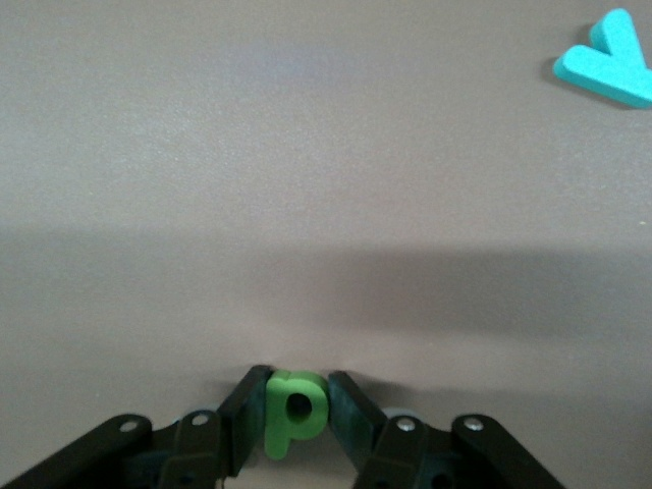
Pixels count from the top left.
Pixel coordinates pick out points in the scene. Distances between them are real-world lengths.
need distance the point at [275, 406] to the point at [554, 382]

It comes to 10.3cm.

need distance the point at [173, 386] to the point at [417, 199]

It comes to 12.2cm.

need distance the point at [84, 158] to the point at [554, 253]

It comes to 18.3cm.

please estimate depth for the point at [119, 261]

It's 15.8cm away.

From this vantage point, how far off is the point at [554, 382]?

Looks like 14.4cm.

